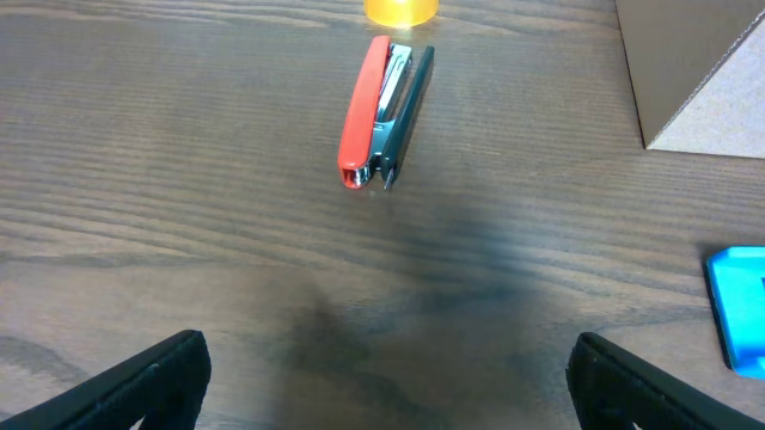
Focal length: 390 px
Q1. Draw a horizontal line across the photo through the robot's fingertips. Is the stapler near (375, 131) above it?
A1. Yes

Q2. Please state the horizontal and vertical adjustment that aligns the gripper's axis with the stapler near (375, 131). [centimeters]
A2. Left 0.5 cm; up 2.2 cm

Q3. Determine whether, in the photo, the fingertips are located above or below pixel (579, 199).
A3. Below

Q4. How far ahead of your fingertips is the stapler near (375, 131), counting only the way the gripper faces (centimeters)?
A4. 13.2 cm

